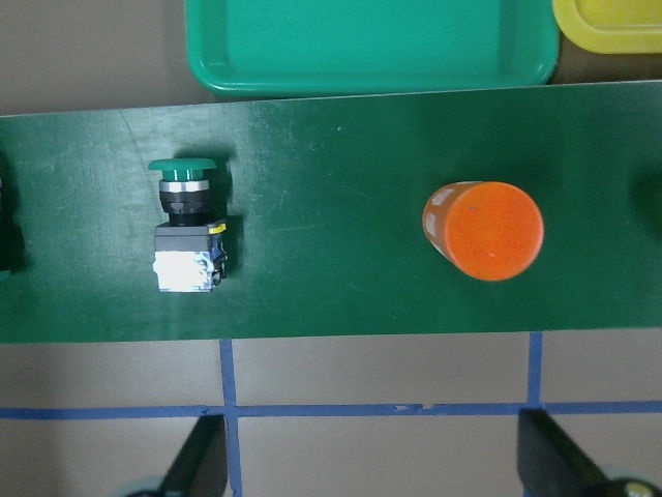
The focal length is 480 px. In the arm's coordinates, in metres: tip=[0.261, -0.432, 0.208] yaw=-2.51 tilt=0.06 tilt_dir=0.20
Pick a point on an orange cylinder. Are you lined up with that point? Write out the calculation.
Orange cylinder: at (484, 230)
Going straight down, the gripper lands at: (365, 319)
Error right in the image ~ 0.054 m
Error up in the image ~ 0.060 m
Image right, in the arm's axes = (cos(yaw), sin(yaw)) = (cos(-2.51), sin(-2.51)) = (-0.807, -0.590)
Image up, in the arm's axes = (-sin(yaw), cos(yaw)) = (0.590, -0.807)
Move = error right * image right + error up * image up = 0.054 * (-0.807, -0.590) + 0.060 * (0.590, -0.807) = (-0.008, -0.080) m
Target = tip + move = (0.261, -0.432) + (-0.008, -0.080) = (0.253, -0.512) m
Length of the move = sqrt((-0.008)**2 + (-0.080)**2) = 0.080 m
Lined up (within 0.02 m)? 0.080 >= 0.02, so no
